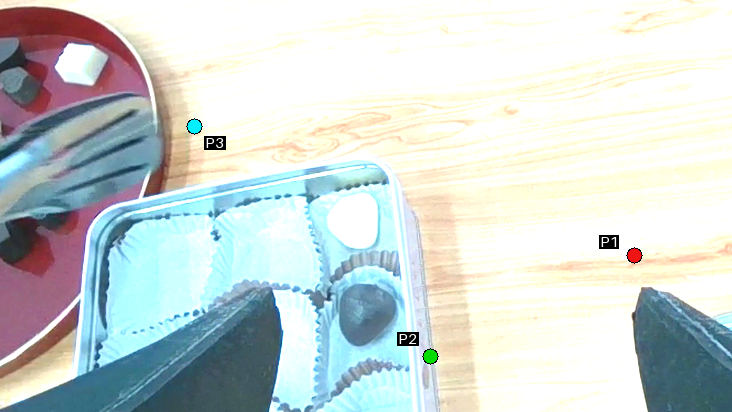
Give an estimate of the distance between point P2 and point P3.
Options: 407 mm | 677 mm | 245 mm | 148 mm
245 mm
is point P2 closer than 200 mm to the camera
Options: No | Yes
No
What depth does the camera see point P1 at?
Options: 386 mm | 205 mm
386 mm
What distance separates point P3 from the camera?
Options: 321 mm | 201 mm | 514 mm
514 mm
